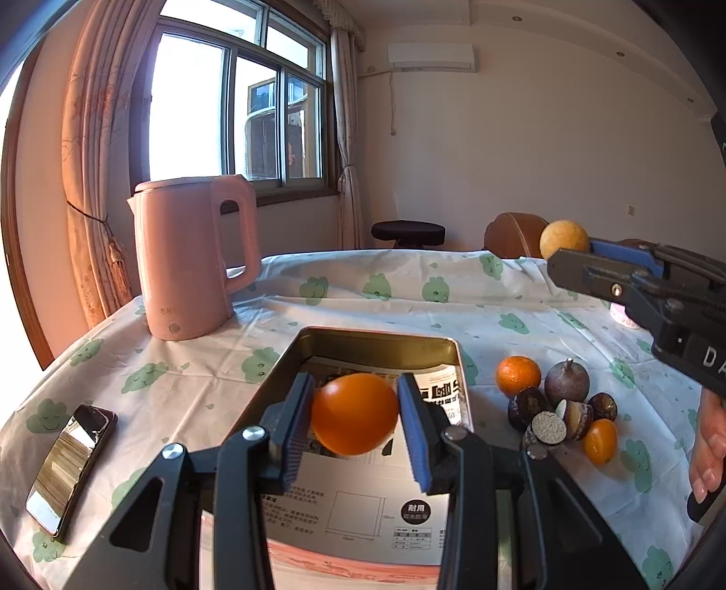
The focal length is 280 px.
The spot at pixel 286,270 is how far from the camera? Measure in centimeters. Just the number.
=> 43.5
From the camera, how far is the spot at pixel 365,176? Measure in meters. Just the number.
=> 2.420
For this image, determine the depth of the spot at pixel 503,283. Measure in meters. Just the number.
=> 0.420
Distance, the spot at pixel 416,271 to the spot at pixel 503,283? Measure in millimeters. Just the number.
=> 153
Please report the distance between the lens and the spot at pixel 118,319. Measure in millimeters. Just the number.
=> 321
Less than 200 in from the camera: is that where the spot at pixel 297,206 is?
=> yep
